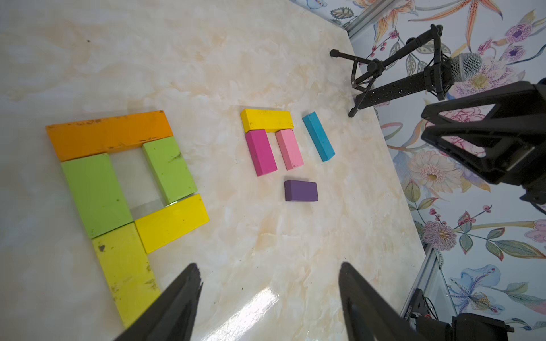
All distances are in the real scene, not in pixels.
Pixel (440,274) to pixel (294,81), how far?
Around 28.3 inches.
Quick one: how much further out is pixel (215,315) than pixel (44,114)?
Around 1.6 inches.
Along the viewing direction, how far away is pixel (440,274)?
Around 23.8 inches.
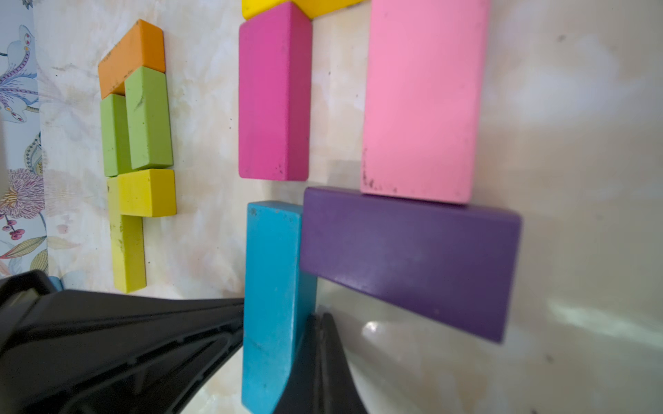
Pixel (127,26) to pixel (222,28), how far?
Around 5.4 inches.
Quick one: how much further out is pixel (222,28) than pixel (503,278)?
Around 2.9 inches.
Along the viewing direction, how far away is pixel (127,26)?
Around 7.7 inches.
